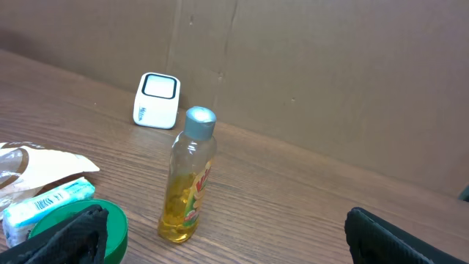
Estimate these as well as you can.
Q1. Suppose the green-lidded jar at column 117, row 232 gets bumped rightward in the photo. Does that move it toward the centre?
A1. yes

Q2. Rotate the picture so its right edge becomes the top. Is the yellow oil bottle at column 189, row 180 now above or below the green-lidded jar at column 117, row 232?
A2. above

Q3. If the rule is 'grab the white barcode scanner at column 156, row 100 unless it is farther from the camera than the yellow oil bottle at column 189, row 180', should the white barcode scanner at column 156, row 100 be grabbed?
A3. no

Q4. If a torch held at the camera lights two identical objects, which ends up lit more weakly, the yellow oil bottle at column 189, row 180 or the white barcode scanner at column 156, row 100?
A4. the white barcode scanner

